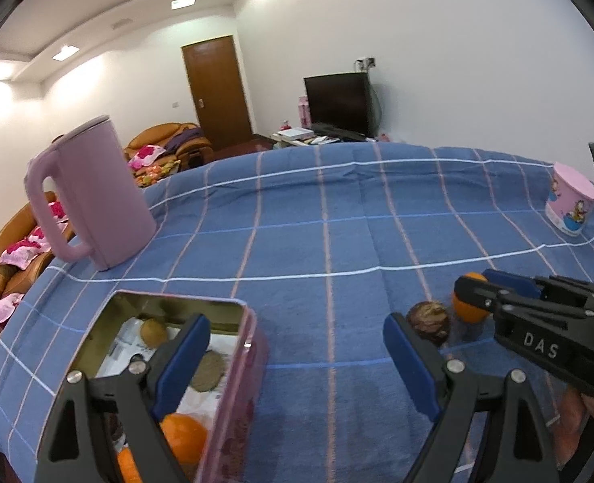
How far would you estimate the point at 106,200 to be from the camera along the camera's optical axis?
0.884ft

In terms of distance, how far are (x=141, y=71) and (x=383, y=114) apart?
3.80 m

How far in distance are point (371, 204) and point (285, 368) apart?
0.759ft

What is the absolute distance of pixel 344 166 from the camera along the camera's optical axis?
1.092 feet

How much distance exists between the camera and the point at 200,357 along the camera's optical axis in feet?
0.31

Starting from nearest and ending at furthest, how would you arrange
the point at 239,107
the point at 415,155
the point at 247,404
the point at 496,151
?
1. the point at 247,404
2. the point at 415,155
3. the point at 496,151
4. the point at 239,107

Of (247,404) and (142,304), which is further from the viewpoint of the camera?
(142,304)

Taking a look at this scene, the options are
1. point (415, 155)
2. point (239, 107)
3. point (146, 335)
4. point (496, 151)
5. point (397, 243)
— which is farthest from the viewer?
point (239, 107)

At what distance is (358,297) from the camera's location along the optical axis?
7.99 inches

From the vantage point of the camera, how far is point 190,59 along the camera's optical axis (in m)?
2.95

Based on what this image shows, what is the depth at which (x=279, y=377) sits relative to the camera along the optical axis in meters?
0.15

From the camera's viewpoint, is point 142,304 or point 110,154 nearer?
point 142,304

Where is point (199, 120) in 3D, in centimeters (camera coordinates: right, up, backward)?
(-162.7, 205.7, -356.4)

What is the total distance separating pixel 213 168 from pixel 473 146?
1181mm

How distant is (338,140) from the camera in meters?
1.69

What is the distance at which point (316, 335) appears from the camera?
0.587ft

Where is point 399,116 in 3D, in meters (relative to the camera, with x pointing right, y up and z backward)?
(0.631, 0.773, -1.288)

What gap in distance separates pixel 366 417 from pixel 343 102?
1.77 m

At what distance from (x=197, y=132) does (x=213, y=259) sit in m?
3.48

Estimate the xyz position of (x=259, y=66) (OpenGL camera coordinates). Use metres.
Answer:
(-0.539, 2.524, -2.875)

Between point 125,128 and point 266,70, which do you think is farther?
point 125,128

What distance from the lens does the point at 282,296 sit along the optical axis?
217 millimetres

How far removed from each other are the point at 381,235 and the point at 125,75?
4492 millimetres
